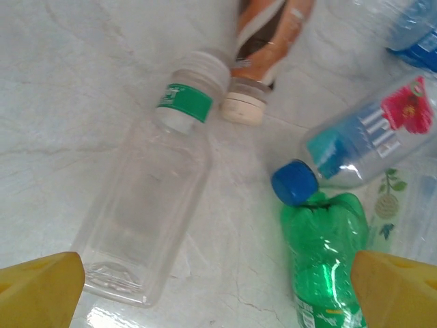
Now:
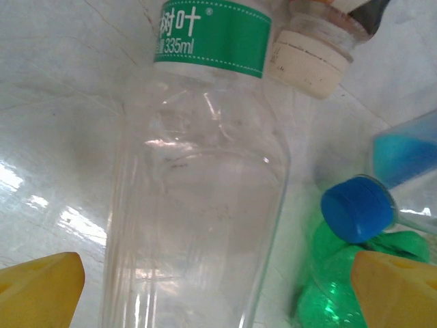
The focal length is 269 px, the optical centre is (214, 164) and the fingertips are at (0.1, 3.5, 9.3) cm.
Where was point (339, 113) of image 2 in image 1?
[271, 129]
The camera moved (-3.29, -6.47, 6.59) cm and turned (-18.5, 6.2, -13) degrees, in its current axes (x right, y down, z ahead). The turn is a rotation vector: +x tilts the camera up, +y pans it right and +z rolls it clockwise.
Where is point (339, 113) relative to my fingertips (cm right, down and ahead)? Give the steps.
In image 1: (271, 129)
Lens distortion: small
Without the rotation = (271, 129) rotated by (18.5, -6.2, 13) degrees = (262, 48)
Parallax in x = 262 - 339 = -77 px
Pixels from centre = 262 - 214 = 48 px
Depth = (focal length × move right - pixels from centre × move ahead) / parallax = (269 × (-3.29) - 48 × 6.59) / (-77) = (-885.01 - 316.32) / (-77) = -1201.33 / (-77) = 15.6 cm
Right of the camera = (x - centre x) × depth / focal length = (339 - 214) × 15.6 / 269 = 7.2 cm
Down from the camera = (y - centre y) × depth / focal length = (113 - 164) × 15.6 / 269 = -3.0 cm
From the fingertips = (right, down, depth) - fingertips = (7.2, -3.0, 15.6) - (0.1, 3.5, 9.3) = (7.1, -6.5, 6.3) cm
Between the fingers? no
